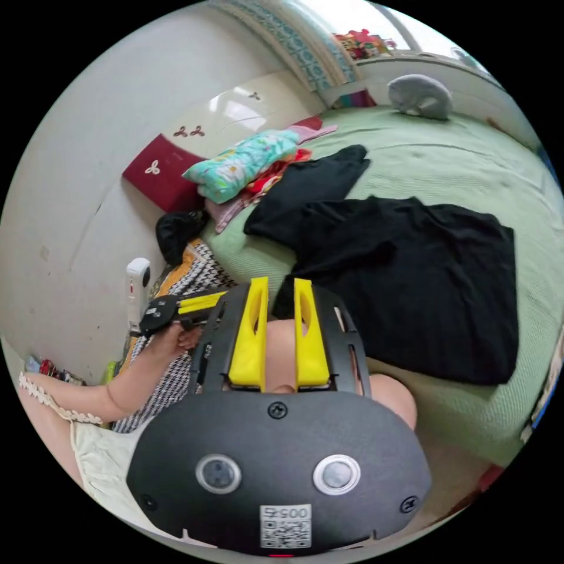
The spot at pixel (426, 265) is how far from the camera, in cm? 19.4 centimetres
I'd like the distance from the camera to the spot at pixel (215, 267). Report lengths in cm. 61.8 centimetres
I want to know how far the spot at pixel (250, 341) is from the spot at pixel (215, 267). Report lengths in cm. 61.1 centimetres
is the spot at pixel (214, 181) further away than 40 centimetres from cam yes
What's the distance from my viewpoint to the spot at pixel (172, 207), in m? 0.664 metres
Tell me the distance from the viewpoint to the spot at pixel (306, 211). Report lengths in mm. 329 millimetres
